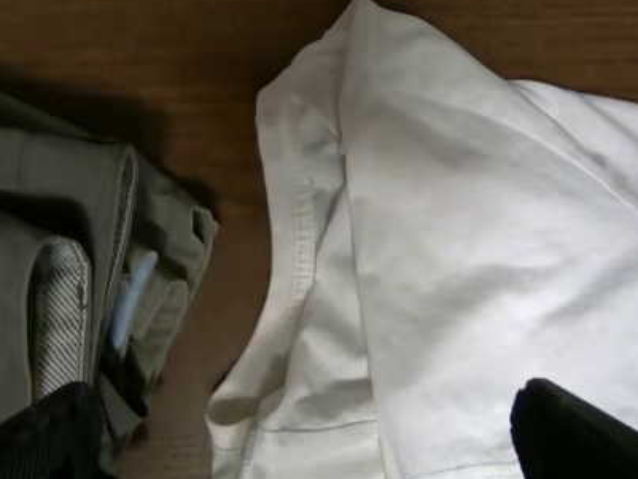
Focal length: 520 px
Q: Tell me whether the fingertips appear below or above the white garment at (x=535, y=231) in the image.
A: below
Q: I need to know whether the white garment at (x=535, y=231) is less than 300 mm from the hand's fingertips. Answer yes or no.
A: yes
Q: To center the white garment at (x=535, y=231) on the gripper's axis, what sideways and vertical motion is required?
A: right by 111 mm, down by 42 mm
